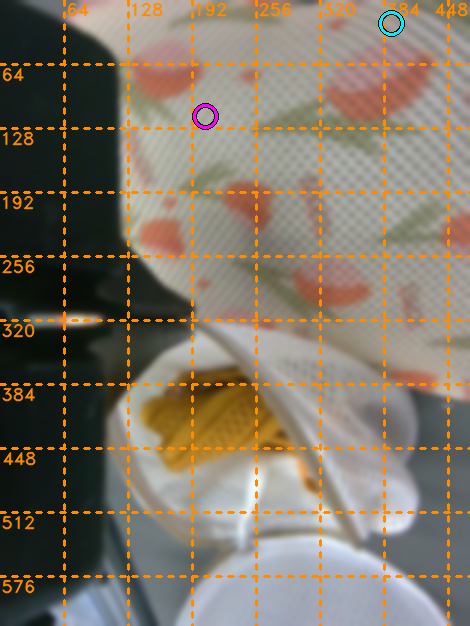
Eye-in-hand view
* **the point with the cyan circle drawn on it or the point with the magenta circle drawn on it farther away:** point with the magenta circle drawn on it
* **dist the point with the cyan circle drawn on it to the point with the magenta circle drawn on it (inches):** 2.5
